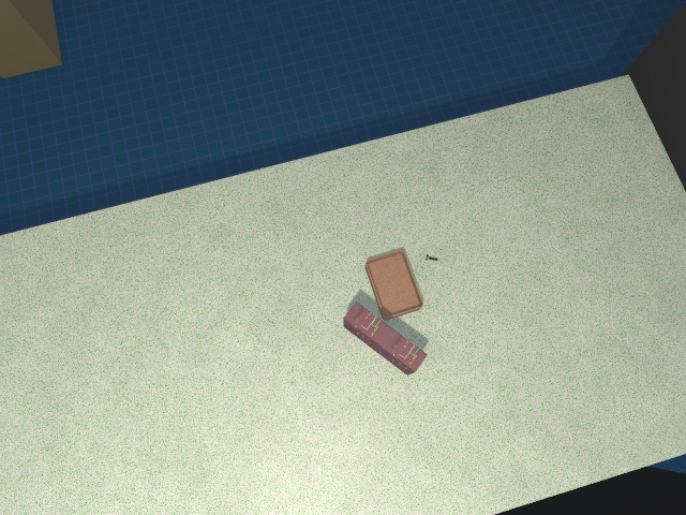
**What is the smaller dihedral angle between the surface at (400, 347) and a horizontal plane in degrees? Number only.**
0

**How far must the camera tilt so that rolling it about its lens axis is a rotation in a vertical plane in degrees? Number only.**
75

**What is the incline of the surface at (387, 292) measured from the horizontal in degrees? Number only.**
0

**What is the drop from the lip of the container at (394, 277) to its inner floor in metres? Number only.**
0.026

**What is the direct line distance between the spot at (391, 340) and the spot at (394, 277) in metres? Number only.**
0.179

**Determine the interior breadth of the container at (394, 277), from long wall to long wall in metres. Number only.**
0.077

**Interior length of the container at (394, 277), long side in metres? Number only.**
0.116

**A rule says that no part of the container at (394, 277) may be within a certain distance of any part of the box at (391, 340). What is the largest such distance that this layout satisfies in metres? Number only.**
0.022

